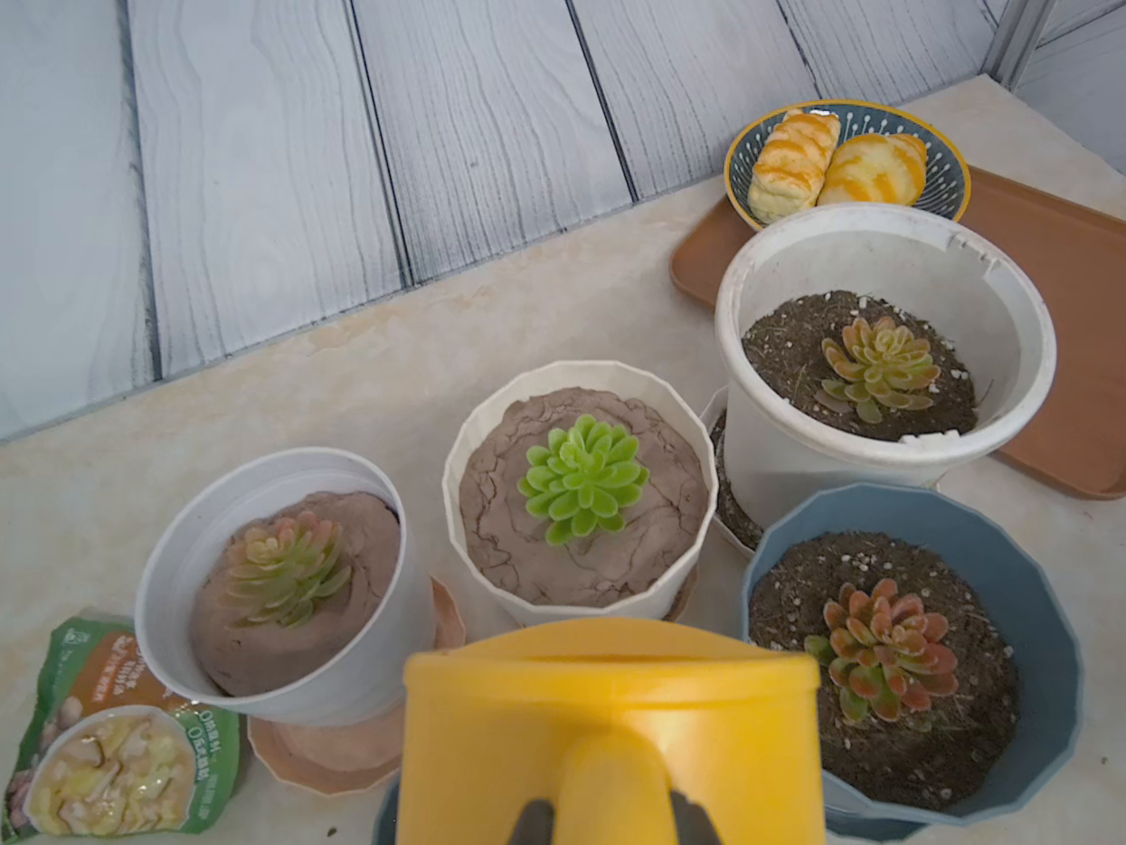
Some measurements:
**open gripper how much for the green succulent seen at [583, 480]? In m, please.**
0.059 metres

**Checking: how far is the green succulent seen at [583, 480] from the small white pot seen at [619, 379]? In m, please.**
My estimate is 0.066 metres.

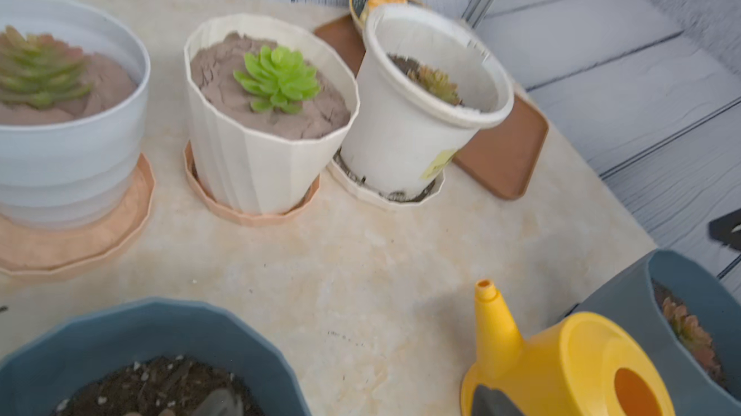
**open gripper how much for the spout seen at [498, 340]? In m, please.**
0.031 metres

